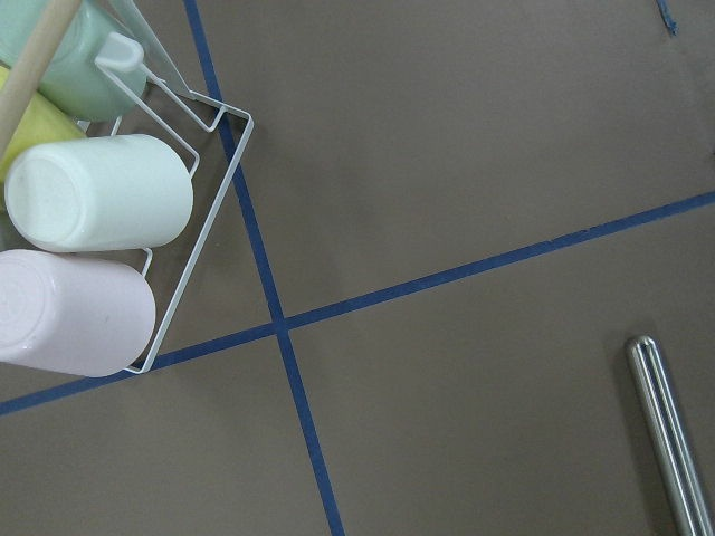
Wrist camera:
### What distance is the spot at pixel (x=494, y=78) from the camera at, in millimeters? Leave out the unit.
451

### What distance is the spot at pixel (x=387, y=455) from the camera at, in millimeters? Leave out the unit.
413

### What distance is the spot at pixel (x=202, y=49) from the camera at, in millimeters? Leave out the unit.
451

